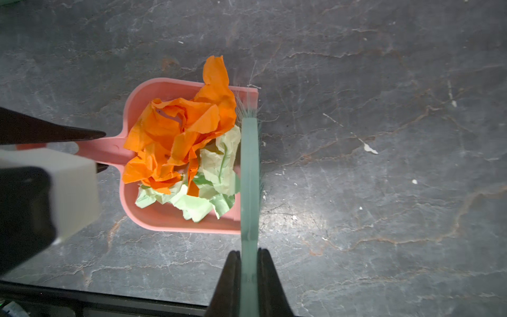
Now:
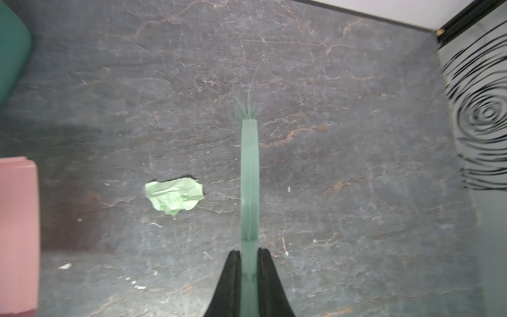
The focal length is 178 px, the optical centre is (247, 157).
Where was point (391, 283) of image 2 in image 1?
out of view
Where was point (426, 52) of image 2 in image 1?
out of view
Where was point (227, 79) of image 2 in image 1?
out of view
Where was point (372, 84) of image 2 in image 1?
out of view
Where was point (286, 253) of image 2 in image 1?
[453, 102]
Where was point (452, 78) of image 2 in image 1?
out of view
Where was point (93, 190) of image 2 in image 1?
[168, 53]
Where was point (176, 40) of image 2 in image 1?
out of view
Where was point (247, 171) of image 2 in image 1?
moved
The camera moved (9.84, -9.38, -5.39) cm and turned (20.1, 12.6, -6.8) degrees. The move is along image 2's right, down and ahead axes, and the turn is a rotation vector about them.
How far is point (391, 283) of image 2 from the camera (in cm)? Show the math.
Same point in image 1: out of view, so can't triangulate
Estimated depth ~ 27.4 cm
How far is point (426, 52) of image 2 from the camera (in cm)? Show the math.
Same point in image 1: out of view, so can't triangulate
Estimated depth ~ 39.8 cm
